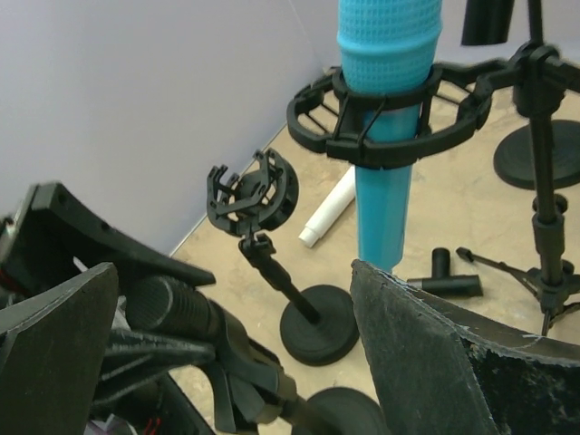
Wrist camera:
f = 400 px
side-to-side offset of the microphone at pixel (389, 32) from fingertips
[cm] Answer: 6.8 cm right.
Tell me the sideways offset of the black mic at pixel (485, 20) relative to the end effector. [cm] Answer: Just about 21.3 cm right.
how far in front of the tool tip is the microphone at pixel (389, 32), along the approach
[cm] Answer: 9.0 cm ahead.
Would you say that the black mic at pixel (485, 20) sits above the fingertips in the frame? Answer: Yes.
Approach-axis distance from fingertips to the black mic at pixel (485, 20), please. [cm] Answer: About 26.5 cm, forward only.
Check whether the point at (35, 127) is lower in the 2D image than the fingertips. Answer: No.
